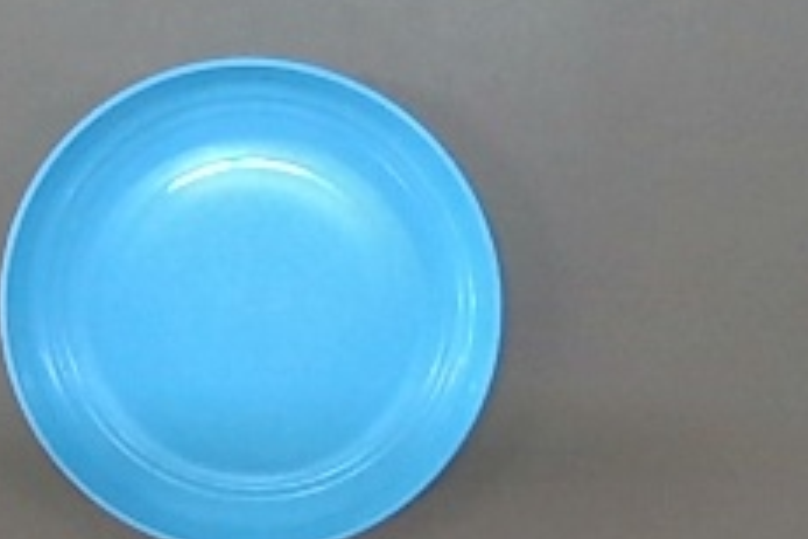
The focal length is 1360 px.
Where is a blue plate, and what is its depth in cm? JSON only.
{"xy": [253, 292], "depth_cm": 54.9}
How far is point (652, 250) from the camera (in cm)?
54.9
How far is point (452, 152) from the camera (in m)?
0.546
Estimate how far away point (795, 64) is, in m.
0.537
